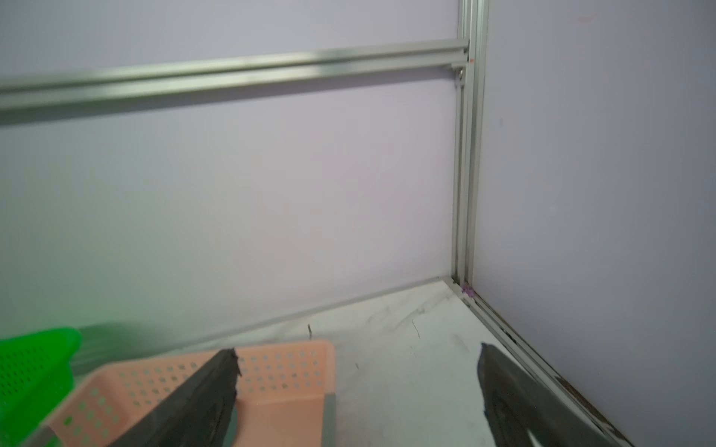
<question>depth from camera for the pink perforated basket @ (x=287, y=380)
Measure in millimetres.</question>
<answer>314 mm</answer>
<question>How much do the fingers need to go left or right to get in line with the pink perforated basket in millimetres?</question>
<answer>left by 80 mm</answer>
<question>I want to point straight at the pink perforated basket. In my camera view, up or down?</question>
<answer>down</answer>
